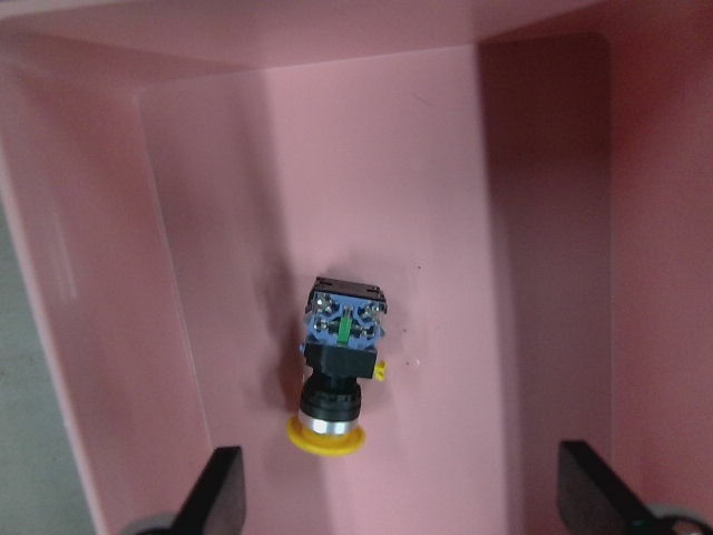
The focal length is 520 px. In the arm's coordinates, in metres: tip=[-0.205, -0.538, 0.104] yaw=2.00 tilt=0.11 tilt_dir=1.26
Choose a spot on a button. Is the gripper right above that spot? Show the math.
Button: pixel (340, 368)
Where the gripper would land: (373, 367)
Offset right in the image ≈ -0.015 m
Offset up in the image ≈ 0.000 m
Image right, in the arm's axes = (cos(yaw), sin(yaw)) = (cos(2.00), sin(2.00)) = (-0.416, 0.909)
Image up, in the arm's axes = (-sin(yaw), cos(yaw)) = (-0.909, -0.416)
Move = offset right · image right + offset up · image up = -0.015 · (-0.416, 0.909) + 0.000 · (-0.909, -0.416) = (0.006, -0.014) m
Goal = tip + move = (-0.205, -0.538) + (0.006, -0.014) = (-0.199, -0.552) m
Distance to move = √(0.006² + (-0.014)²) = 0.015 m
Lined up (within 0.02 m)? 0.015 < 0.02, so yes
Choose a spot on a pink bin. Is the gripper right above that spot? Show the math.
Pink bin: pixel (111, 280)
Where the gripper would land: (373, 367)
Offset right in the image ≈ -0.099 m
Offset up in the image ≈ 0.050 m
Image right, in the arm's axes = (cos(yaw), sin(yaw)) = (cos(2.00), sin(2.00)) = (-0.416, 0.909)
Image up, in the arm's axes = (-sin(yaw), cos(yaw)) = (-0.909, -0.416)
Move = offset right · image right + offset up · image up = -0.099 · (-0.416, 0.909) + 0.050 · (-0.909, -0.416) = (-0.004, -0.111) m
Goal = tip + move = (-0.205, -0.538) + (-0.004, -0.111) = (-0.209, -0.649) m
Distance to move = √((-0.004)² + (-0.111)²) = 0.111 m
Lined up (within 0.02 m)? 0.111 ≥ 0.02, so no
